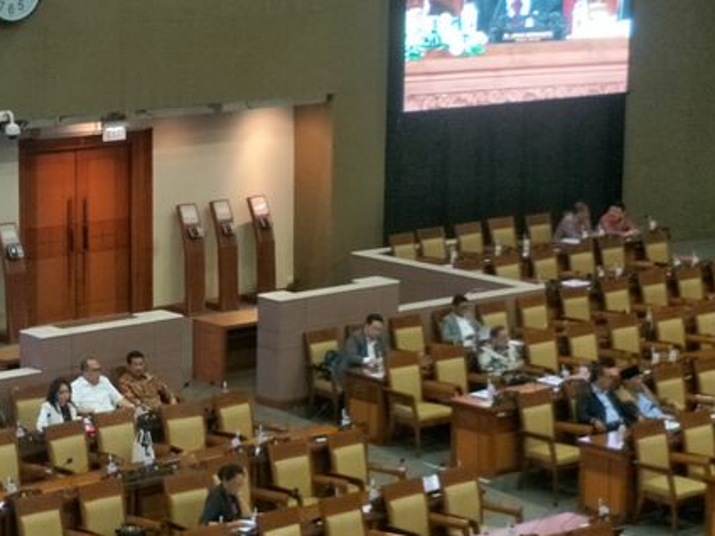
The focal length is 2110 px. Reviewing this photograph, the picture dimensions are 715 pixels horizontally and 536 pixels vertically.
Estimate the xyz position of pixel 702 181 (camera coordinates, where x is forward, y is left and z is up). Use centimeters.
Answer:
(2698, -436, 110)

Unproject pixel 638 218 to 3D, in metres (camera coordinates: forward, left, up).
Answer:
(26.33, -3.47, 0.62)

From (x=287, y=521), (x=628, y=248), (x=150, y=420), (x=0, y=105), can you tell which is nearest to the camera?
(x=287, y=521)

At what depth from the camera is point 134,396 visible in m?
16.7

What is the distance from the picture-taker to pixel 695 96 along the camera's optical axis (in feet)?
87.3

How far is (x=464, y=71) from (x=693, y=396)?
23.0ft

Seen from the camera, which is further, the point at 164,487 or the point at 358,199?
the point at 358,199

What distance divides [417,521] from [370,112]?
380 inches

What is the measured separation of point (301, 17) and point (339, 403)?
18.1 feet

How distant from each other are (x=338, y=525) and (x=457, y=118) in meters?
10.8

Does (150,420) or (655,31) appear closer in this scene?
(150,420)

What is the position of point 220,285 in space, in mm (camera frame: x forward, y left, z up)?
(22802, 1484, -191)

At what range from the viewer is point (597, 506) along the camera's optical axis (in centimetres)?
1596

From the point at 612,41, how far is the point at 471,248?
354 centimetres

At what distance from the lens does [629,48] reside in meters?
25.5

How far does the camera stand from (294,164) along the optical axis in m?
23.5

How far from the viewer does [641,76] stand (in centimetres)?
2582

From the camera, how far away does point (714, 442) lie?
16.3 meters

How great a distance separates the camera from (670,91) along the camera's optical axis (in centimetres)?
2626

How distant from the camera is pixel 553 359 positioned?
1885 cm

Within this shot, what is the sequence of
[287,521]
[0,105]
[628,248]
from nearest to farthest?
[287,521] → [0,105] → [628,248]

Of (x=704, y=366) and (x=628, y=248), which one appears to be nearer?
(x=704, y=366)

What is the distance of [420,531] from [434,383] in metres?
3.75
